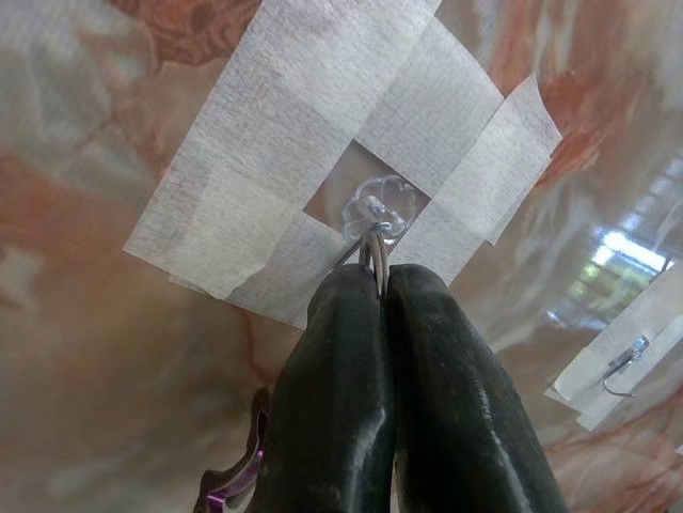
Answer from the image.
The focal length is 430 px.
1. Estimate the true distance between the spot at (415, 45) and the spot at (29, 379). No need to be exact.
12 centimeters
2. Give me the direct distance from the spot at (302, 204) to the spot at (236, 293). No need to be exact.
3 centimeters
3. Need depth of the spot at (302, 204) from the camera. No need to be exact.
11 centimeters
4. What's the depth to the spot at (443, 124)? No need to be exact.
11 centimeters
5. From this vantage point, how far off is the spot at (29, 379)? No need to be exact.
11 centimeters
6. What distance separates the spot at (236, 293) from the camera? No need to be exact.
12 centimeters
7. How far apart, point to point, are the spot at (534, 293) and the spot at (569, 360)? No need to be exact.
7 centimeters
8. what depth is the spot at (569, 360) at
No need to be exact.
21 centimeters
